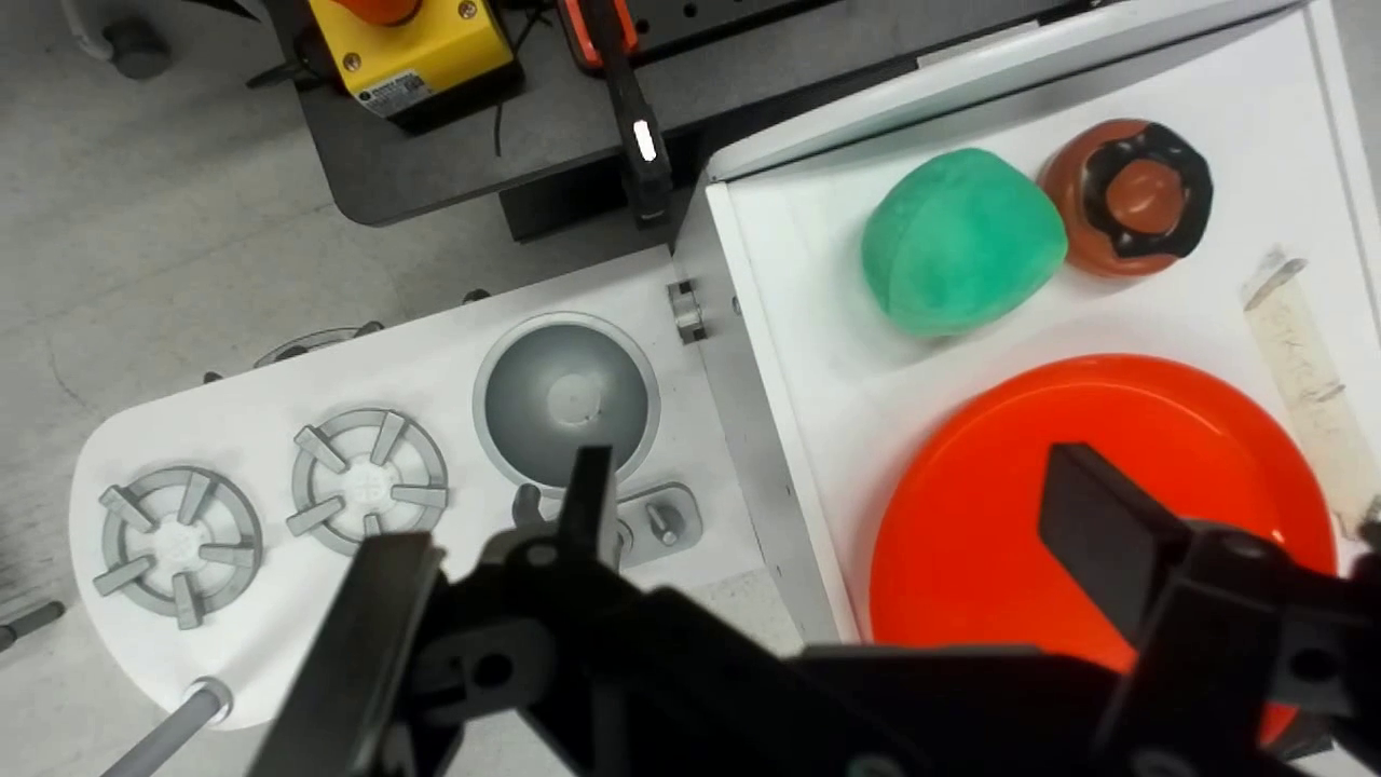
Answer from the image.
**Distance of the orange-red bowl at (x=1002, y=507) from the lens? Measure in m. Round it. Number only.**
0.32

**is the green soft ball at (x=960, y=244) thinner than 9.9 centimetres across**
Yes.

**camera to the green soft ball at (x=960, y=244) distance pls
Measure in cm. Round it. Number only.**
26

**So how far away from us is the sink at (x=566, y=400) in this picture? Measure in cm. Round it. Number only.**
73

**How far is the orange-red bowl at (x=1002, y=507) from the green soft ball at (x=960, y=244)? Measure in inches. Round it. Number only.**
5

